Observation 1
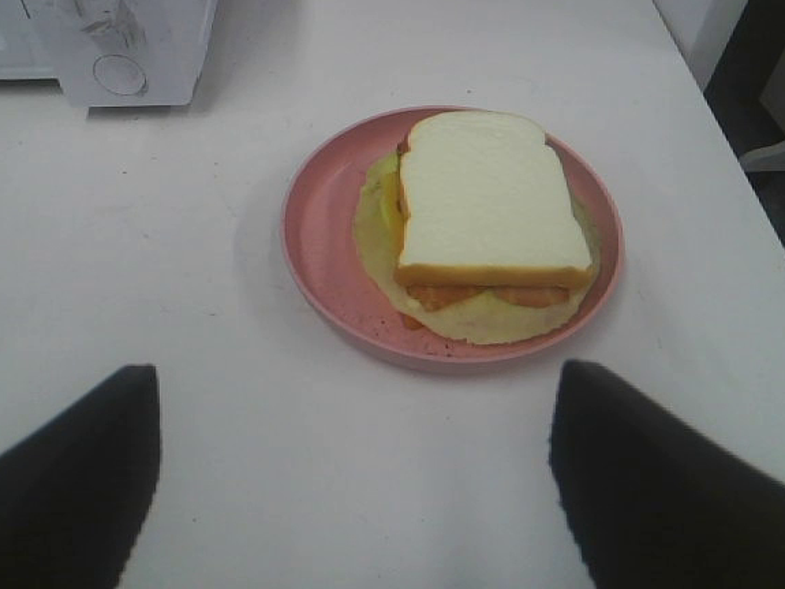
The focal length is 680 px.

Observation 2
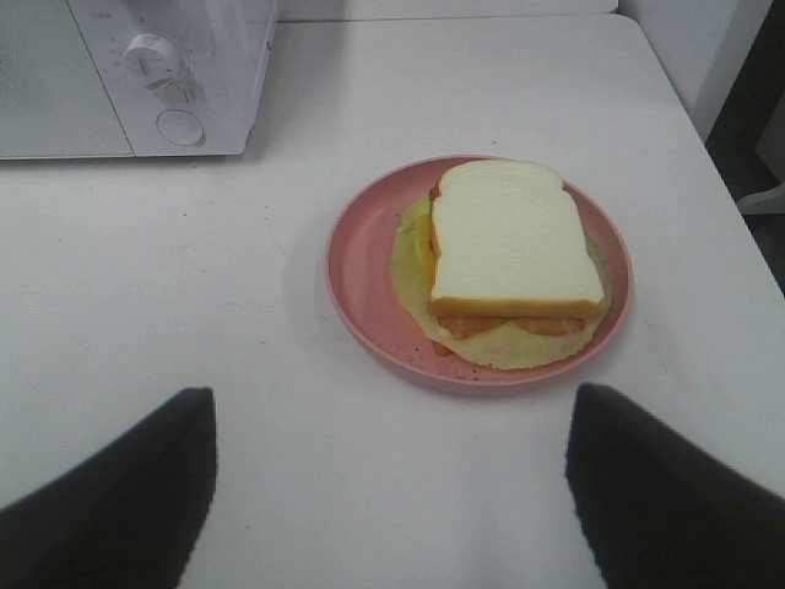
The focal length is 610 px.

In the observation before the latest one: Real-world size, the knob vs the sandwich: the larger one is the sandwich.
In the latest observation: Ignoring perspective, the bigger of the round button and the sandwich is the sandwich.
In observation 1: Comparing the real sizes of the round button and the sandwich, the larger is the sandwich.
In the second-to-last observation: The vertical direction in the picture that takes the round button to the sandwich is down.
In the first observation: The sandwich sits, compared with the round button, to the right in the photo.
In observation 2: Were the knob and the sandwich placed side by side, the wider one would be the sandwich.
